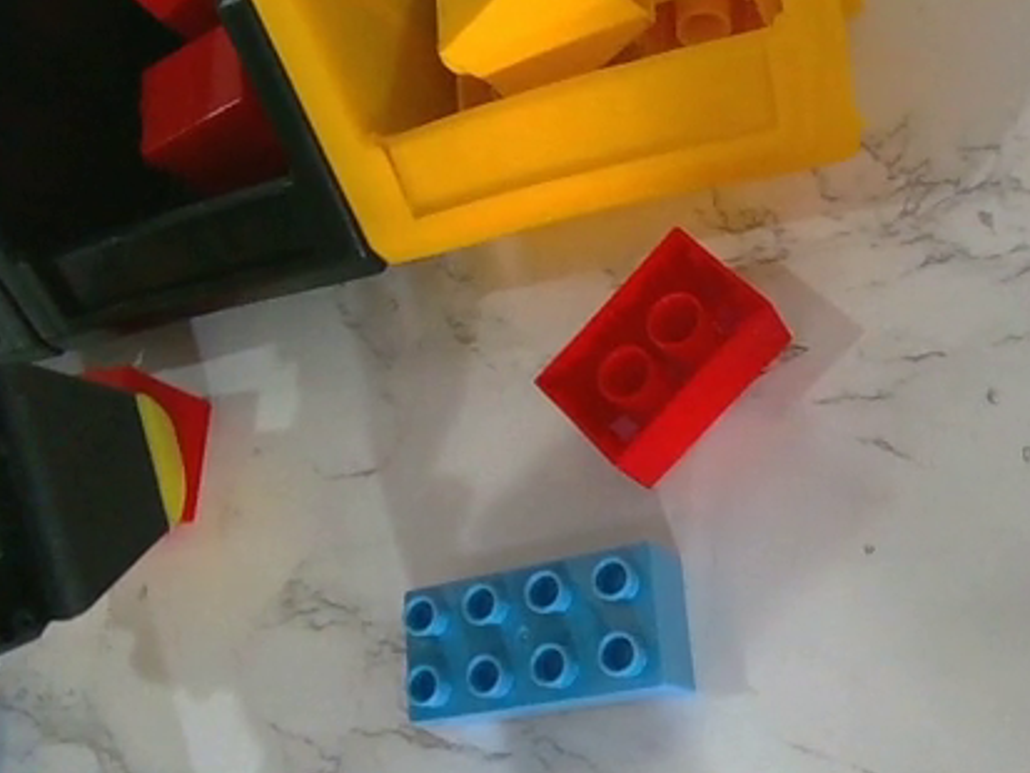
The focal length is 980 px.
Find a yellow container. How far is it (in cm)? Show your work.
Location: (435, 175)
Edge pixels: (298, 94), (851, 94)
Size in the image = 851 - 298 = 553 px
True size ~ 12.3 cm
Depth = focal length * true size / size in the image = 980 * 12.3 / 553 = 21.8 cm
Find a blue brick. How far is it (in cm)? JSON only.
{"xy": [584, 632], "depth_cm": 21.1}
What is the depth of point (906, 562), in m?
0.20
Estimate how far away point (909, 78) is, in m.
0.23
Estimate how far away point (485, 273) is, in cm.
26.8
